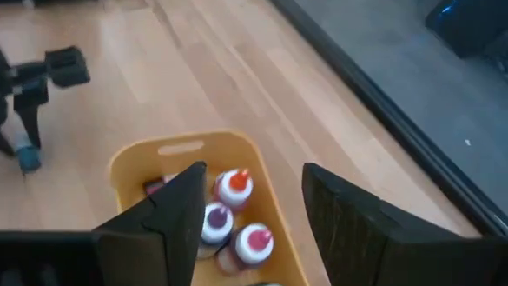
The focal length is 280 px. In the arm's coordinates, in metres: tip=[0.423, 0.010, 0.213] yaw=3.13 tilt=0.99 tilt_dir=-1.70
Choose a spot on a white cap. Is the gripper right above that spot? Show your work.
White cap: at (252, 256)
Spot straight below the gripper: (203, 278)
Gap right in the picture ≈ 0.028 m
Gap up in the picture ≈ 0.002 m
Picture right, in the arm's axes = (cos(yaw), sin(yaw)) = (cos(3.13), sin(3.13)) = (-1.000, 0.012)
Picture up, in the arm's axes = (-sin(yaw), cos(yaw)) = (-0.012, -1.000)
Move = gap right × picture right + gap up × picture up = 0.028 × (-1.000, 0.012) + 0.002 × (-0.012, -1.000) = (-0.028, -0.002) m
Goal = tip + move = (0.423, 0.010) + (-0.028, -0.002) = (0.395, 0.008) m
Distance to move = √((-0.028)² + (-0.002)²) = 0.028 m
Lined up (within 0.02 m)? 0.028 ≥ 0.02, so no
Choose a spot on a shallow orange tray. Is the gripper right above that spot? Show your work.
Shallow orange tray: at (155, 157)
Spot straight below the gripper: (203, 278)
Gap right in the picture ≈ -0.059 m
Gap up in the picture ≈ 0.096 m
Picture right, in the arm's axes = (cos(yaw), sin(yaw)) = (cos(3.13), sin(3.13)) = (-1.000, 0.012)
Picture up, in the arm's axes = (-sin(yaw), cos(yaw)) = (-0.012, -1.000)
Move = gap right × picture right + gap up × picture up = -0.059 × (-1.000, 0.012) + 0.096 × (-0.012, -1.000) = (0.058, -0.097) m
Goal = tip + move = (0.423, 0.010) + (0.058, -0.097) = (0.481, -0.087) m
Distance to move = √(0.058² + (-0.097)²) = 0.113 m
Lined up (within 0.02 m)? 0.113 ≥ 0.02, so no
